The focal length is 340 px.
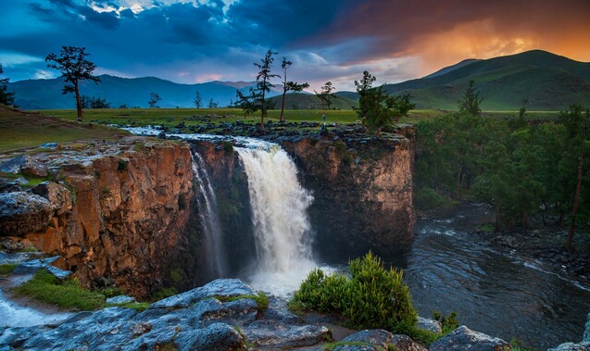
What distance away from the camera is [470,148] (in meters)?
66.6

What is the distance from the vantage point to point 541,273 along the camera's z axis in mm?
34995

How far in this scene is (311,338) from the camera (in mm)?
9274

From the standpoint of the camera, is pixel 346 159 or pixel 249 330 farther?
pixel 346 159

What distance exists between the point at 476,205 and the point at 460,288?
35050 millimetres

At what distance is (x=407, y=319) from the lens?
10785mm

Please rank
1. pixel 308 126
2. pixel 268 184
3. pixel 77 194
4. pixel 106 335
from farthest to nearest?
pixel 308 126
pixel 268 184
pixel 77 194
pixel 106 335

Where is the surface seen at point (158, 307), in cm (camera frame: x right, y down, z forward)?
(-421, 410, 1052)

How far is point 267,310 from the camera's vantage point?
10987 millimetres

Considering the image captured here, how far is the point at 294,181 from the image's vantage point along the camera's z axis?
40813 mm

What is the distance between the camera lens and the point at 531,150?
5254 cm

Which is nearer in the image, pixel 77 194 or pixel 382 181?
pixel 77 194

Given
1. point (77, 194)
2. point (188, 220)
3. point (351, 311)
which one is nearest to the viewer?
point (351, 311)

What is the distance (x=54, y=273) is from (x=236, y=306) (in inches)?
257

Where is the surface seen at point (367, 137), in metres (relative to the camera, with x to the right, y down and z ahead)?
(9.58, -5.04, 44.98)

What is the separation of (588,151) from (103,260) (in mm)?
48641

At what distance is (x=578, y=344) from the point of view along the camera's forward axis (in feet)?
32.7

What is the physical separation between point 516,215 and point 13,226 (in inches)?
2099

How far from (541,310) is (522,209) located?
2099 cm

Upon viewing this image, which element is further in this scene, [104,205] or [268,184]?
[268,184]

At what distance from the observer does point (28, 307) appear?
32.4 feet

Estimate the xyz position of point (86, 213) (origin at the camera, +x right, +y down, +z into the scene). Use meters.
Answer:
(-10.79, 1.96, 17.61)

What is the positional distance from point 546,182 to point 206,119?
55496mm
